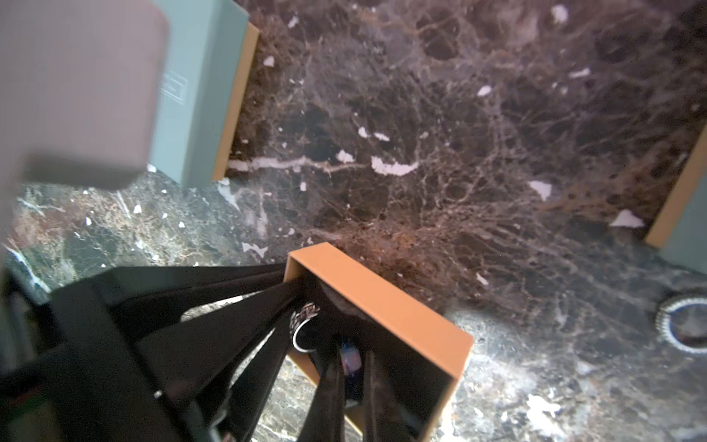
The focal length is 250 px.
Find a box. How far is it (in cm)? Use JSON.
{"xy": [433, 347], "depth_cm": 7.8}
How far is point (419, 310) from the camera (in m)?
0.094
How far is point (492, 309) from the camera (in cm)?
10.9
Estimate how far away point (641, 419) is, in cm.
9.7
